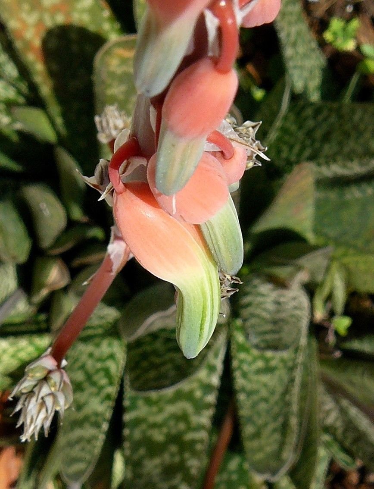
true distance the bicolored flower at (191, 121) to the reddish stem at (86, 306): 6.8 cm
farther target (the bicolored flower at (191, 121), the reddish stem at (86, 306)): the reddish stem
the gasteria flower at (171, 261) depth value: 12.1 cm
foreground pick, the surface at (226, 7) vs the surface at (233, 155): the surface at (226, 7)
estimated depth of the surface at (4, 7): 22.1 cm
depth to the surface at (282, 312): 22.9 cm
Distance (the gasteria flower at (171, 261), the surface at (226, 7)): 4.1 cm
